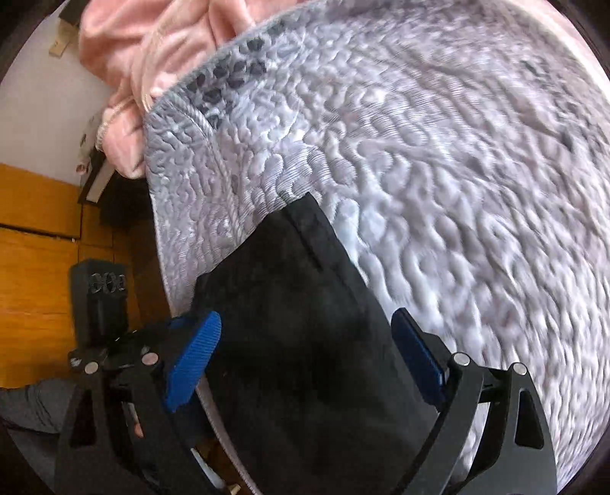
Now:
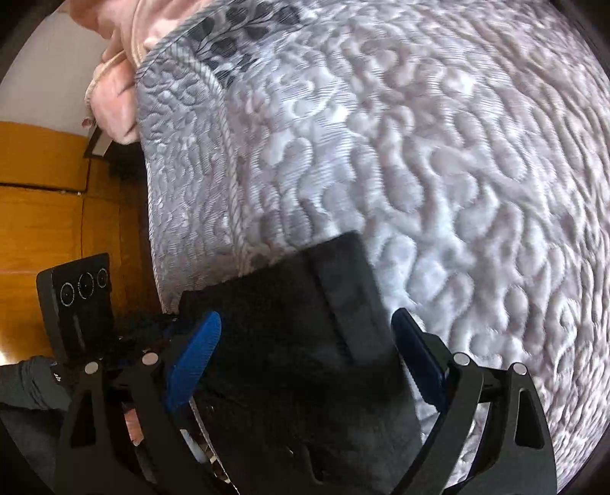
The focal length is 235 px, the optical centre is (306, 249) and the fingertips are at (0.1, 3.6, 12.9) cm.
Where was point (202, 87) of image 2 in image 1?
[197, 129]
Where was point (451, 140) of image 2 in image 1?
[370, 134]
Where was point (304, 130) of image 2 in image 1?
[276, 148]
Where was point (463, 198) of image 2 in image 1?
[383, 167]
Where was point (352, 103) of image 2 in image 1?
[306, 126]
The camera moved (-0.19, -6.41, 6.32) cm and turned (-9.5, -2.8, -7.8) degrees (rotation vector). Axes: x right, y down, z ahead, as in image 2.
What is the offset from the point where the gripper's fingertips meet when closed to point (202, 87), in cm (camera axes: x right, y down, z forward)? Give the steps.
In image 1: (197, 129)
Lens distortion: too large to triangulate
Depth ≈ 17.4 cm
Right of the camera ≈ -10.3 cm
Down from the camera ≈ -16.1 cm
From the fingertips = (right, down, depth) - fingertips = (-10.3, -16.1, 17.4) - (0.1, 3.6, 12.9) = (-10.4, -19.7, 4.5) cm
Between the fingers? no
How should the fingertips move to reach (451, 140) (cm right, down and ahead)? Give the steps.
In image 1: (370, 134)
Lens distortion: too large to triangulate
Depth ≈ 11.3 cm
Right of the camera ≈ 9.0 cm
Down from the camera ≈ -6.8 cm
From the fingertips = (right, down, depth) - fingertips = (9.0, -6.8, 11.3) - (0.1, 3.6, 12.9) = (8.9, -10.4, -1.6) cm
Between the fingers? no
